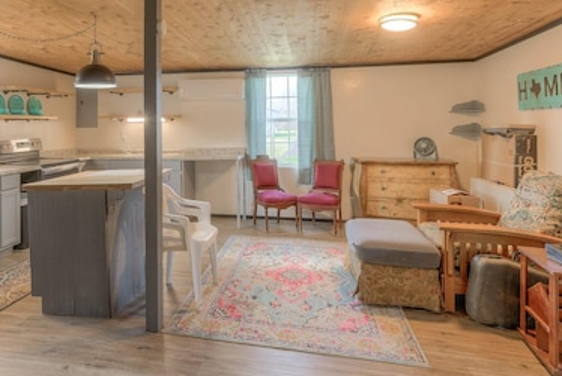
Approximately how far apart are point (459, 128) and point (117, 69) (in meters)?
4.88

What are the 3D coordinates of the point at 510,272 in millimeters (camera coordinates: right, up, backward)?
(1417, -524, -3005)

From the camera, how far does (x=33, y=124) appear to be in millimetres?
4981

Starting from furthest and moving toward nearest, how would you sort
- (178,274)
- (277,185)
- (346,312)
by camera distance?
1. (277,185)
2. (178,274)
3. (346,312)

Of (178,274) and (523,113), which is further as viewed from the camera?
(523,113)

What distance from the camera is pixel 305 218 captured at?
6.27 metres

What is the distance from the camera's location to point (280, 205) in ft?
17.5

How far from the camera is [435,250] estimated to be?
10.2ft

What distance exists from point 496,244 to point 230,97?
399 centimetres

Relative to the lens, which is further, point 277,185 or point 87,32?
point 277,185

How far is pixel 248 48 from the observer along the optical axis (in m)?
4.55

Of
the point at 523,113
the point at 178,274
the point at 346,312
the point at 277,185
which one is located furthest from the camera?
the point at 277,185

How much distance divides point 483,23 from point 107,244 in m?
3.63

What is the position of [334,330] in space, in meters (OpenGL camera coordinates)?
(0.30, -0.89, -2.80)

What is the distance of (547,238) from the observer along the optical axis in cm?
292

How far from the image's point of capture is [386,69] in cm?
593

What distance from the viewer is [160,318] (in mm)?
2596

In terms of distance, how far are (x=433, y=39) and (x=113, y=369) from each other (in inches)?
165

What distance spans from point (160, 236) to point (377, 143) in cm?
413

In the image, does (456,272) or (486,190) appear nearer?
(456,272)

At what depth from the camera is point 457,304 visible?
3300 mm

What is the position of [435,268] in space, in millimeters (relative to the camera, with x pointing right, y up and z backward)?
(1014, -536, -3132)

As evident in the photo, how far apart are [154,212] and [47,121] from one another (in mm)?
3850
